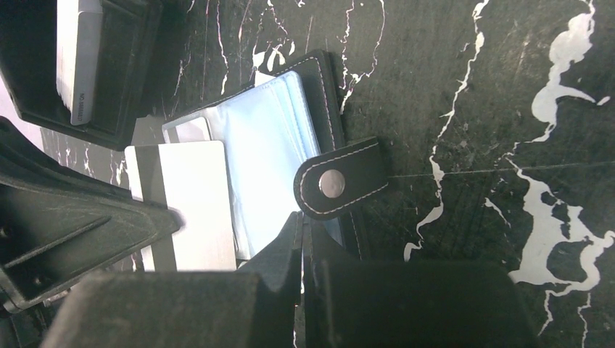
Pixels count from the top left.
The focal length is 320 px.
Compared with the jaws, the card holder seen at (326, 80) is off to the right.
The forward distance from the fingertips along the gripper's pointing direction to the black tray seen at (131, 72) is 11.2 cm.
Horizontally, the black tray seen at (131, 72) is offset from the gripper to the left.
